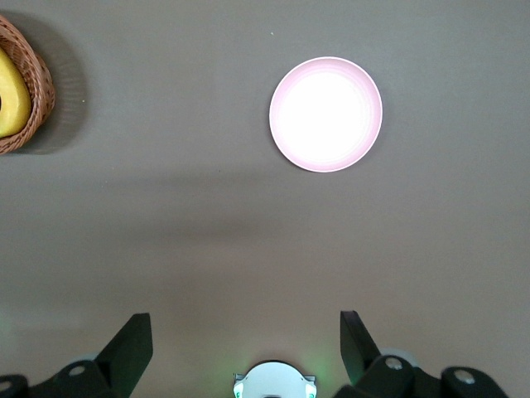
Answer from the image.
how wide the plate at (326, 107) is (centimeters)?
20 cm

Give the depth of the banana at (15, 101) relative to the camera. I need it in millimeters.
558 mm

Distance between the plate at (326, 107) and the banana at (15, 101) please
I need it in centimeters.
55 cm

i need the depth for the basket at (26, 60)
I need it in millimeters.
531 mm

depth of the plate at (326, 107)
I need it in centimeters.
57 cm

